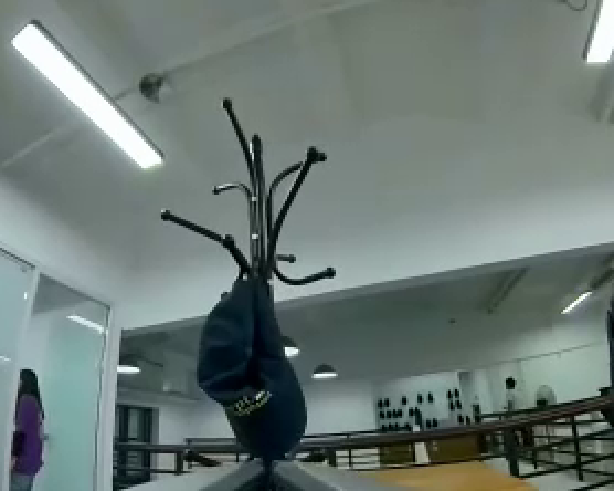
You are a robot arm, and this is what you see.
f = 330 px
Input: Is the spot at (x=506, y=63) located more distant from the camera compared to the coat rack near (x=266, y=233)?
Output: Yes
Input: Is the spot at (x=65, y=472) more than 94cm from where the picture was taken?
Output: Yes
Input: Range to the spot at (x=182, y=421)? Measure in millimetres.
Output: 5886mm
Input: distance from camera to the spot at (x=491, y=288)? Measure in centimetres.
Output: 559.8cm
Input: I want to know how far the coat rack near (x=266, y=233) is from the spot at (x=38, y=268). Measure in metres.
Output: 2.791m
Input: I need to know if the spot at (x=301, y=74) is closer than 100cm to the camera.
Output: No
